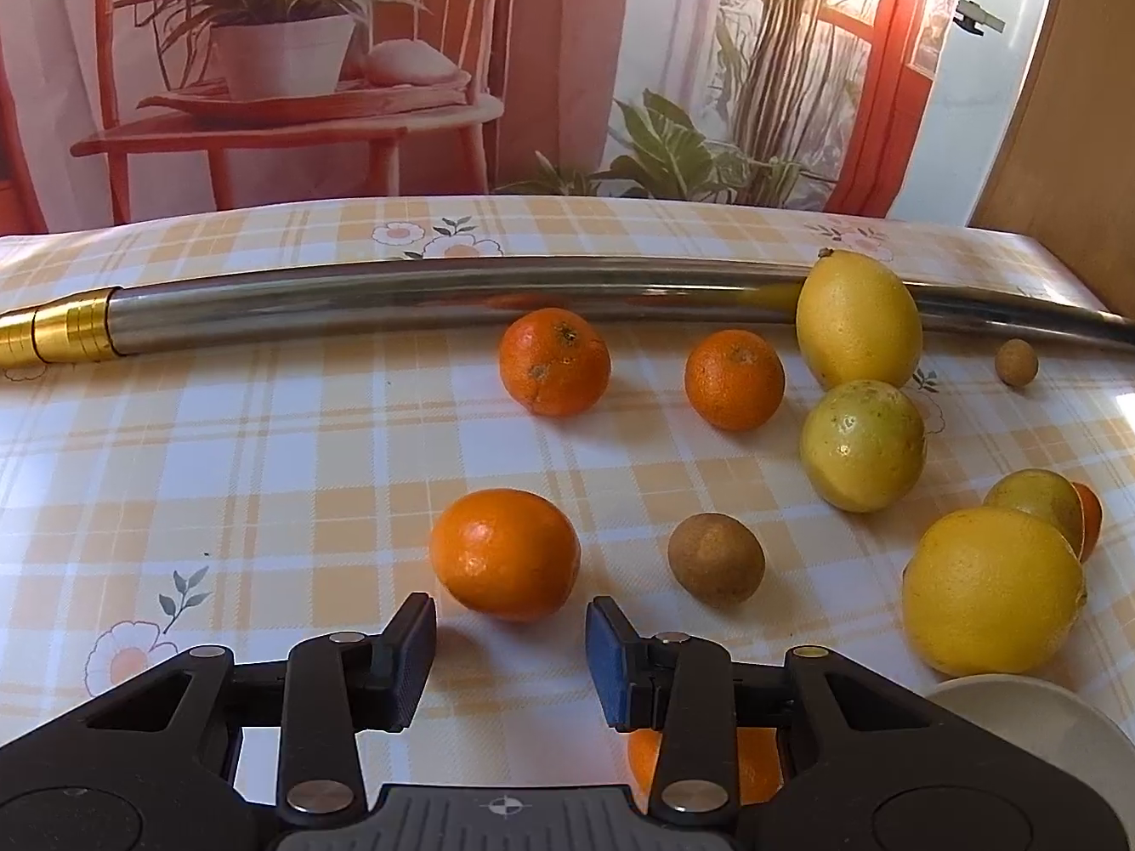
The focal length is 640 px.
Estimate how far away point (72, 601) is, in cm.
16.0
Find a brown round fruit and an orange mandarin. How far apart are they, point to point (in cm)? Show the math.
Brown round fruit: at (715, 560), depth ≈ 16.5 cm
Orange mandarin: at (504, 553), depth ≈ 14.6 cm
Gap across the image ≈ 5.8 cm
Depth gap = 16.5 - 14.6 = 1.9 cm
Straight-line distance = sqrt(gap across the image^2 + depth gap^2) = sqrt(5.8^2 + 1.9^2) = 6.1 cm
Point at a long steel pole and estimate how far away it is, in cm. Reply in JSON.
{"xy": [451, 298], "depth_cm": 23.7}
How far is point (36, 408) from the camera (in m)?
0.210
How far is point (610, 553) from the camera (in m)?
0.188
